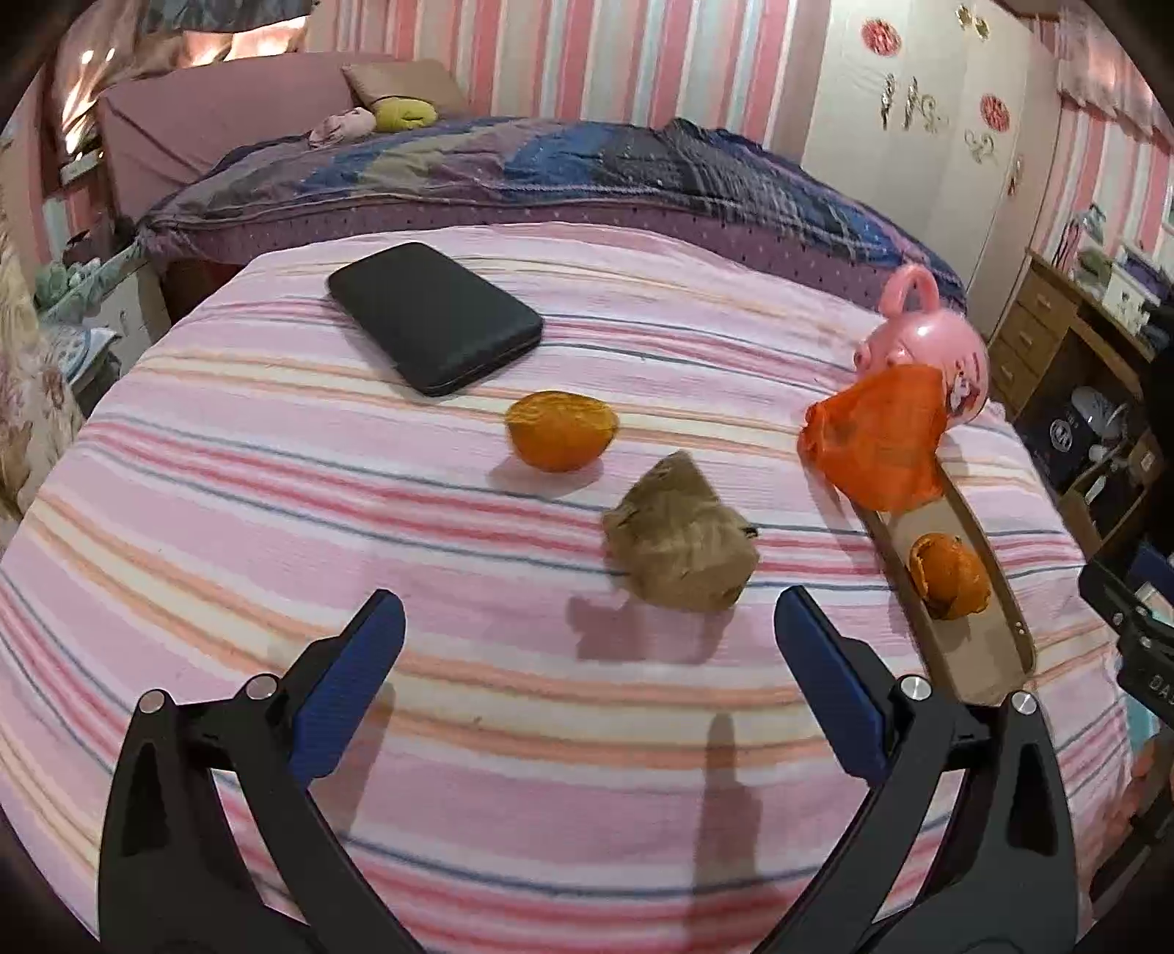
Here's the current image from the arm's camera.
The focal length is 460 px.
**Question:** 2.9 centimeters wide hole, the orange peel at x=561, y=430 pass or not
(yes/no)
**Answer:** no

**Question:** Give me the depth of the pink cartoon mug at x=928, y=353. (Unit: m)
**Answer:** 0.188 meters from the camera.

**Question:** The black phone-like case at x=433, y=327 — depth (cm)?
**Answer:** Looks like 22.1 centimeters.

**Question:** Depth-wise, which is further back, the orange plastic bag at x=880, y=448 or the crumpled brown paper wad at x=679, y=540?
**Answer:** The orange plastic bag lies farther out.

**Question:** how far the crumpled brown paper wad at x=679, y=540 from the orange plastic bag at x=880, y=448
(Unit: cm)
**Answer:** Approximately 10.5 centimeters.

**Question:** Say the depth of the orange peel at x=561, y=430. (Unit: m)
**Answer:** About 0.168 meters from the camera.

